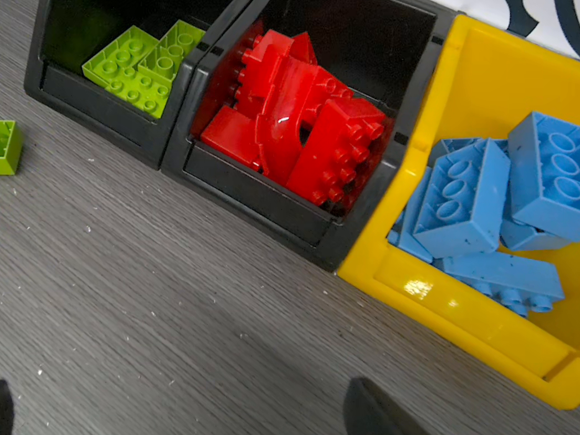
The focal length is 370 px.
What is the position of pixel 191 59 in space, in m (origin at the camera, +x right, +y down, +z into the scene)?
(-0.056, -0.085, 0.202)

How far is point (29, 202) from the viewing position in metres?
0.222

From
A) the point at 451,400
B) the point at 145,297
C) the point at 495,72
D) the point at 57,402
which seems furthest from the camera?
the point at 495,72

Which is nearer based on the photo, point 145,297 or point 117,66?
point 145,297

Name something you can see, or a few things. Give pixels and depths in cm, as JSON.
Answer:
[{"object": "table", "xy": [135, 309], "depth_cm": 21.4}]

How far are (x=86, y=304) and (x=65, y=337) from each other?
20 mm

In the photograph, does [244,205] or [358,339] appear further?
[358,339]

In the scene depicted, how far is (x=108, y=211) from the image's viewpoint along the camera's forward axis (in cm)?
23.5

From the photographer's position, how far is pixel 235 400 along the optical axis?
21.0 centimetres

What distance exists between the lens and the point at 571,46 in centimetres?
44.2

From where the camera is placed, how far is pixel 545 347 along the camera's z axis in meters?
0.219

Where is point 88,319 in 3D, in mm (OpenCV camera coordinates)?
(-119, 58, 204)

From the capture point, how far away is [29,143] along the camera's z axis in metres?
0.241

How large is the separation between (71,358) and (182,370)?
64 millimetres

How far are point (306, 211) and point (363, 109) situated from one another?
0.212 ft

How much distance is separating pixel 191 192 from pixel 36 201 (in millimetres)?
110

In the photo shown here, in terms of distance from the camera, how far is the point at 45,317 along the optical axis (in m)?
0.197

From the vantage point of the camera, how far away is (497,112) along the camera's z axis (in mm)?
305
